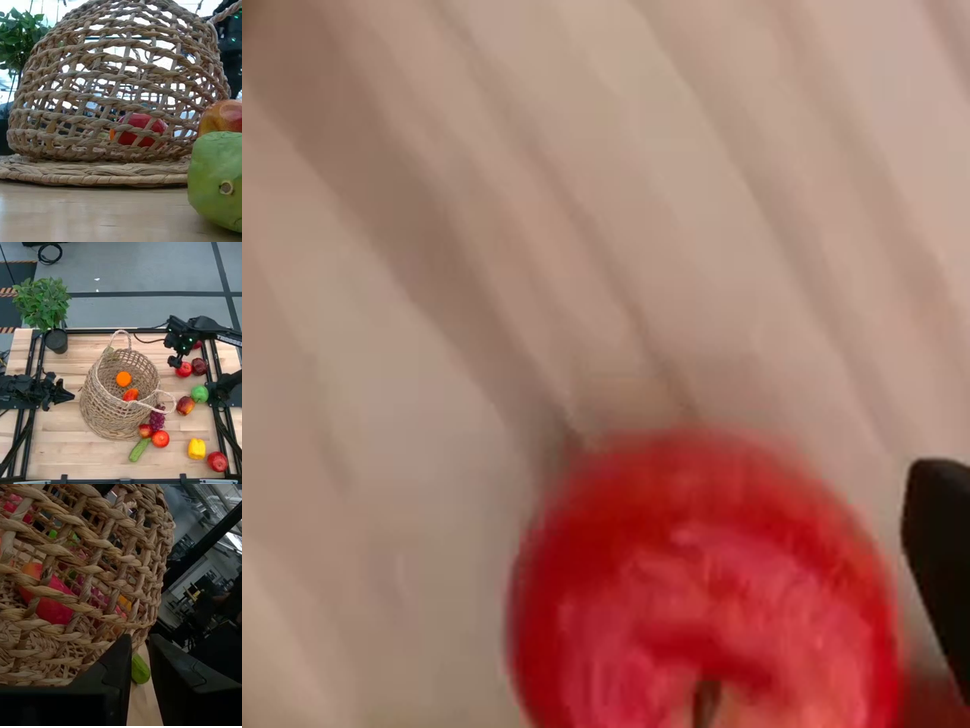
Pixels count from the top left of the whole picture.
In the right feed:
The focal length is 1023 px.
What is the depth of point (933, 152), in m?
0.23
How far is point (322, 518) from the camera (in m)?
0.26
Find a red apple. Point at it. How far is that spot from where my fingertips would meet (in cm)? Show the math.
Where the fingertips would meet: at (559, 494), depth: about 10.9 cm
Red apple: at (703, 632), depth: about 18.8 cm
Forward = object depth - fingertip depth = 18.8 - 10.9 = 7.9 cm
Right of the fingertips: about 3.5 cm
Down from the fingertips: about 3.9 cm
Total distance = sqrt(forward^2 + right^2 + down^2) = sqrt(7.9^2 + 3.5^2 + 3.9^2) = 9.5 cm
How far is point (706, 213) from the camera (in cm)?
23.5
